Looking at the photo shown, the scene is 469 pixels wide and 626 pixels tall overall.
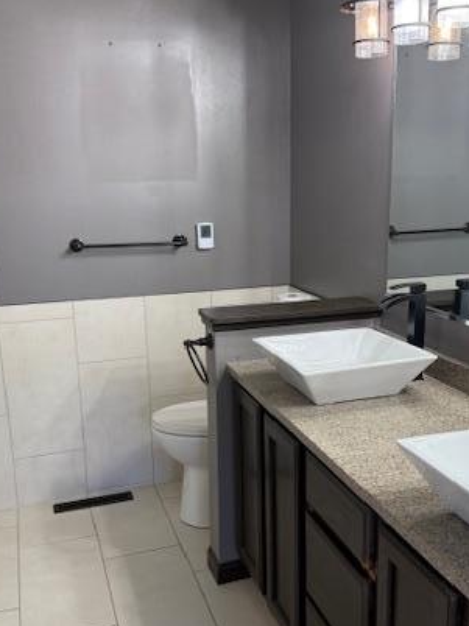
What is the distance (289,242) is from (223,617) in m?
1.74

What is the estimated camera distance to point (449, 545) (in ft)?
3.99

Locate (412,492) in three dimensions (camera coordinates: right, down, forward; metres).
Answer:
(0.37, 0.38, 1.42)

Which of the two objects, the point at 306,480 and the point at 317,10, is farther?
the point at 317,10

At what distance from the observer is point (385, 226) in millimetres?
2491

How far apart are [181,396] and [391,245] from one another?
52.8 inches

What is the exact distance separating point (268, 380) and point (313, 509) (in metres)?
0.53

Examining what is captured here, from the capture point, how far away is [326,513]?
168 centimetres

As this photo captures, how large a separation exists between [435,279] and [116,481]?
187 cm

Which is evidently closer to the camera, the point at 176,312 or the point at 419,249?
the point at 419,249

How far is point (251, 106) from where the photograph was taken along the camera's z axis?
10.4ft

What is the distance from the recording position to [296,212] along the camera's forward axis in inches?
127

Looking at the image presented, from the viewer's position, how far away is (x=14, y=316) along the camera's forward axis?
3.01m

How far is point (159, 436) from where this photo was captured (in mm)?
2853

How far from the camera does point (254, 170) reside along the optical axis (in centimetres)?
323

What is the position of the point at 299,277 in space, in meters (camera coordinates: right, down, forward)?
(0.31, -0.16, 3.26)

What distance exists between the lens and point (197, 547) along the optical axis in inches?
110

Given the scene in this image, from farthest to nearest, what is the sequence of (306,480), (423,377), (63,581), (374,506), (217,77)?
1. (217,77)
2. (63,581)
3. (423,377)
4. (306,480)
5. (374,506)

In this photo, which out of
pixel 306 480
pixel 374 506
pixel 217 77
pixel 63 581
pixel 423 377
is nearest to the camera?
pixel 374 506

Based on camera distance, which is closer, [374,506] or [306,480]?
[374,506]

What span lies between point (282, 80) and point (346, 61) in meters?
0.57

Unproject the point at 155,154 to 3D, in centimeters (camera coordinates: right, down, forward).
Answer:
(-35, -69, 307)

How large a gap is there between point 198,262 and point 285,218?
475mm
